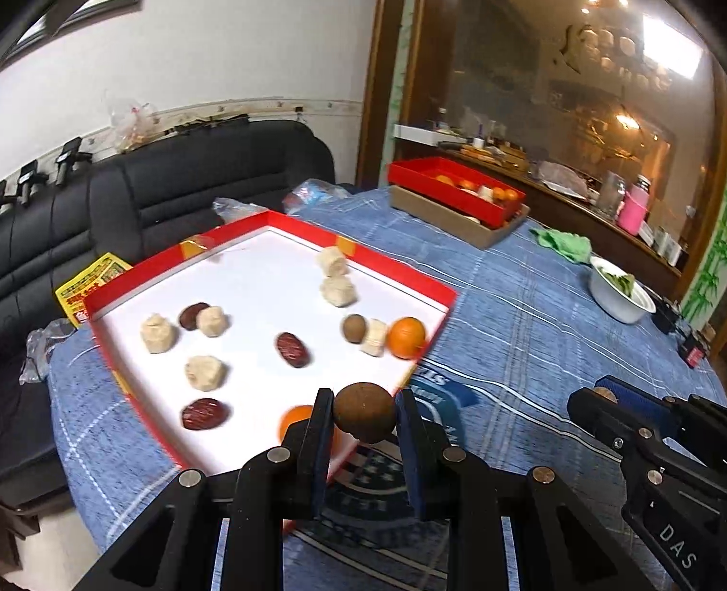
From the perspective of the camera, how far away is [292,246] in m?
0.349

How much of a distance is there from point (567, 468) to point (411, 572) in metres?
0.144

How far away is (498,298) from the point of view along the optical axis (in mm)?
326

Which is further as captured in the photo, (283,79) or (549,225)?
(283,79)

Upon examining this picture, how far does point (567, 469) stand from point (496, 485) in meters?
0.171

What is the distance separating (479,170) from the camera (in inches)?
34.96

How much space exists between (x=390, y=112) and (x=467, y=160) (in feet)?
2.069

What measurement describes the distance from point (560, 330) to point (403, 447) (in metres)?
0.311

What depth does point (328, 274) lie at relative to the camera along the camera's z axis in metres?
0.303

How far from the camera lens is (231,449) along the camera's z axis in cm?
14.7

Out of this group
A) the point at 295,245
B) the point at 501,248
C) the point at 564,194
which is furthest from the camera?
the point at 564,194

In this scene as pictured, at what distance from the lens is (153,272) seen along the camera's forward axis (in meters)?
0.246

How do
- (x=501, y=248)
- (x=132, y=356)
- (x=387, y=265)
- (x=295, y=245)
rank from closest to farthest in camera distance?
(x=132, y=356) < (x=387, y=265) < (x=295, y=245) < (x=501, y=248)

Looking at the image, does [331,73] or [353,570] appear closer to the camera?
[353,570]

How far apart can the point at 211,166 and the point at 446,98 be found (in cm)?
106.2

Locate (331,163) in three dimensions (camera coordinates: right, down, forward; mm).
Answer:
(-150, -646, 1329)

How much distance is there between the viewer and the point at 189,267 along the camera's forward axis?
0.283 metres

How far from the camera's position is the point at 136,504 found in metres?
0.099

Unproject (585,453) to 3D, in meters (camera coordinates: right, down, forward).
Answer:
(0.188, 0.125, 0.167)

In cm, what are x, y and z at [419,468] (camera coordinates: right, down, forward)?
(1.6, 4.7, 7.0)

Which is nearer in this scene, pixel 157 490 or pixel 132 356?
pixel 157 490

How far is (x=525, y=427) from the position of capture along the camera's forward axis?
190 mm

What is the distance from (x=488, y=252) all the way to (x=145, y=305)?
18.42 inches
